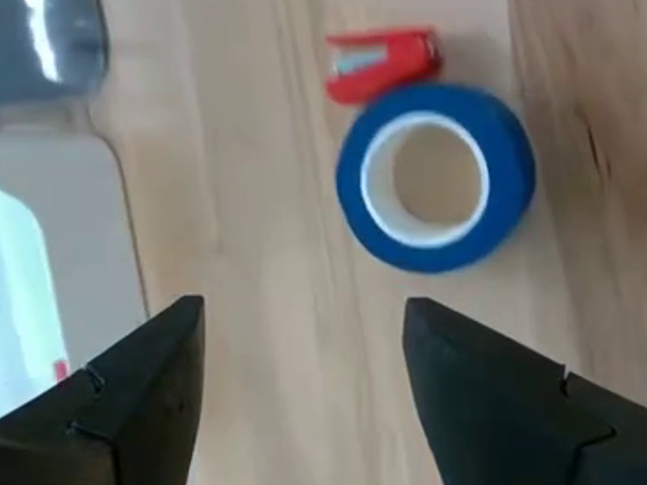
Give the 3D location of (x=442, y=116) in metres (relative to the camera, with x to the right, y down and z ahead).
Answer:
(0.037, -0.039, 0.185)

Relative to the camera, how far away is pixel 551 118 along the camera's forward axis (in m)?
0.194

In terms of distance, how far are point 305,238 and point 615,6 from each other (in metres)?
0.135

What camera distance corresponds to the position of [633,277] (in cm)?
19.3

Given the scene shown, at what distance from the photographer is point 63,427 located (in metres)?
0.058

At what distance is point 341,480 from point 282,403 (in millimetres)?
43

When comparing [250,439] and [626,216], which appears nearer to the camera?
[626,216]

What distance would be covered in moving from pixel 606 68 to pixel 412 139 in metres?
0.064

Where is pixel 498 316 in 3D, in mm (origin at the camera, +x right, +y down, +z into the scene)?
(62, 27, 216)

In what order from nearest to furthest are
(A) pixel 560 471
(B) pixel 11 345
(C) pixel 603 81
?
(A) pixel 560 471
(C) pixel 603 81
(B) pixel 11 345

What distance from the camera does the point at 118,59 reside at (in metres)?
0.277

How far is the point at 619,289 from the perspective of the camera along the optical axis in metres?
0.196

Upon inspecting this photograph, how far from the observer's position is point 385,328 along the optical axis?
23.9 cm

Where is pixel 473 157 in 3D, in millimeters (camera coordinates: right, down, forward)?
(52, -30, 208)

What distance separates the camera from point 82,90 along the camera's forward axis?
275mm

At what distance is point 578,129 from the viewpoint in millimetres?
191

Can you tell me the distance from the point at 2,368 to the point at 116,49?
0.708 ft

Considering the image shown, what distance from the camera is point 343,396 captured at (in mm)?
256

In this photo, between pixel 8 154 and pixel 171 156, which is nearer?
pixel 8 154

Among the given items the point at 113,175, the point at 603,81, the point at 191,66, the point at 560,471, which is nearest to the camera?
the point at 560,471

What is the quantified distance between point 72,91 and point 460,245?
0.654ft

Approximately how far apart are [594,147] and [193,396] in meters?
0.154

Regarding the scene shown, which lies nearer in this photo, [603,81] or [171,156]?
[603,81]
